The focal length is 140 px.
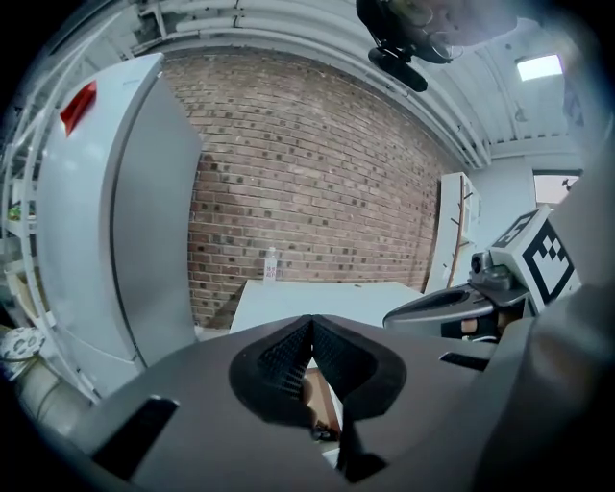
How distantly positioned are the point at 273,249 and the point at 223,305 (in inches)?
19.42

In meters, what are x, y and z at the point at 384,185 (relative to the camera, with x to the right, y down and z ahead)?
(0.595, -0.475, 1.012)

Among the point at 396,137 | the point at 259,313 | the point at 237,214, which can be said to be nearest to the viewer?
the point at 259,313

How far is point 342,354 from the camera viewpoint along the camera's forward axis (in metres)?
0.066

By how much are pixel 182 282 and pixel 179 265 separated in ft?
0.308

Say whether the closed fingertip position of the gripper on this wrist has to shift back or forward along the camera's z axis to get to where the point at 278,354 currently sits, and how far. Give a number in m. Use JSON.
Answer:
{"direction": "back", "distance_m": 0.047}

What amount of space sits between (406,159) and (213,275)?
176.3 centimetres

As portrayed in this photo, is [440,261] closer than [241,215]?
No

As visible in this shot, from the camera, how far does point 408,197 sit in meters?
1.113

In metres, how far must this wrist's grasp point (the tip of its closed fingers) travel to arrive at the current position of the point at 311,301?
0.620

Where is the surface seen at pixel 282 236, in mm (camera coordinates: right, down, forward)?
(-150, -57, 843)

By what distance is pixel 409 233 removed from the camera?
46.28 inches

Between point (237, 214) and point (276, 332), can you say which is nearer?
point (276, 332)

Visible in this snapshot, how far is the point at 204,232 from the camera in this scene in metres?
0.702

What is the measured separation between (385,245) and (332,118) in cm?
103.4

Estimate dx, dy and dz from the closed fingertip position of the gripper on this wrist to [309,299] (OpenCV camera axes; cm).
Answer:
(-0.1, 21.5, 60.1)

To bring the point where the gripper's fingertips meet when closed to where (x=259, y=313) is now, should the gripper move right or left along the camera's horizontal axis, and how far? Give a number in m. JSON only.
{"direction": "left", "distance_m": 0.197}

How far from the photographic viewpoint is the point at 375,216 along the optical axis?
1021 mm

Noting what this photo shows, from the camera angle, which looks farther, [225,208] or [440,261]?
[440,261]

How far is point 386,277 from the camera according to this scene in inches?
45.54

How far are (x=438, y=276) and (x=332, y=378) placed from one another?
1806 millimetres

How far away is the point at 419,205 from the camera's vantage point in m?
1.175

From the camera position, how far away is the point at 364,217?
3.259ft

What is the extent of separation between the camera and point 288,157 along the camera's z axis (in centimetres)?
77.5

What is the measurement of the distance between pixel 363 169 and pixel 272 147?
0.638 metres

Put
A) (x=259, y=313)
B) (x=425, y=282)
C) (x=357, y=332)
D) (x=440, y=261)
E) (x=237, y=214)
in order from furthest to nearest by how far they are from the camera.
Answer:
(x=425, y=282)
(x=440, y=261)
(x=237, y=214)
(x=259, y=313)
(x=357, y=332)

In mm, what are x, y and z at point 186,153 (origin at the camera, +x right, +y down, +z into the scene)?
(-527, -405, 454)
